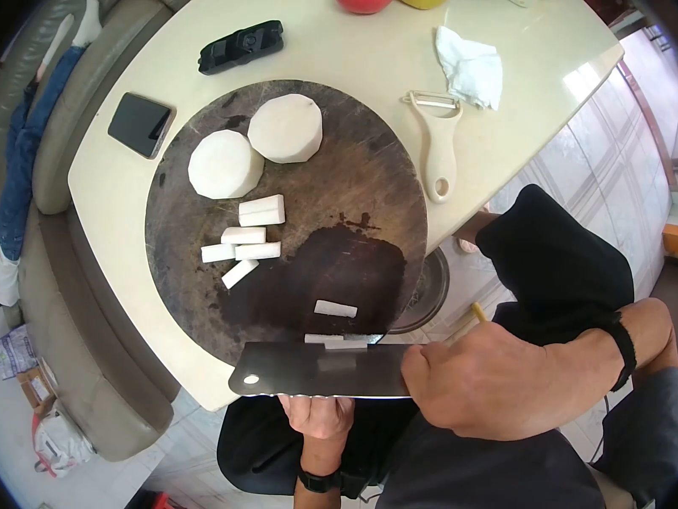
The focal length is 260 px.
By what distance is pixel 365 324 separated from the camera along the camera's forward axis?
0.238 metres

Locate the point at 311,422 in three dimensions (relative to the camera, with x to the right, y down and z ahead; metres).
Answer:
(-0.025, 0.149, 0.196)

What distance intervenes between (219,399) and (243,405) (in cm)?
6.0

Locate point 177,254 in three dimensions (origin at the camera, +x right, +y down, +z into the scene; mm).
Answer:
(-179, -3, 250)

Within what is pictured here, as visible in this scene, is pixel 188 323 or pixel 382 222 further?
pixel 188 323

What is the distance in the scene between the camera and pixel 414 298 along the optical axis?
730 millimetres

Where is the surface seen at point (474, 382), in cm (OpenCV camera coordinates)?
(7.6, 7.1, 12.0)

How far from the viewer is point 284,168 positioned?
228mm

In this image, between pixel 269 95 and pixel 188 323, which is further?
pixel 188 323

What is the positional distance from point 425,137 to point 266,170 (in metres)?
0.164

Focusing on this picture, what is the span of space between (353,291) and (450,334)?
2.154 feet

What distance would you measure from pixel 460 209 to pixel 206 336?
1.023 ft

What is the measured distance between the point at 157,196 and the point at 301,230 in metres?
0.183

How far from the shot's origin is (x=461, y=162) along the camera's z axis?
0.799ft

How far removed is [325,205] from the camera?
9.02 inches

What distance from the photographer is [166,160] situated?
23.7 centimetres

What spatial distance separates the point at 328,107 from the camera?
0.212 metres

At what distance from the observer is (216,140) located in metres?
0.191

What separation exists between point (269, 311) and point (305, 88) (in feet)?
0.726

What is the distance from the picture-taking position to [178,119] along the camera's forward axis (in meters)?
0.271
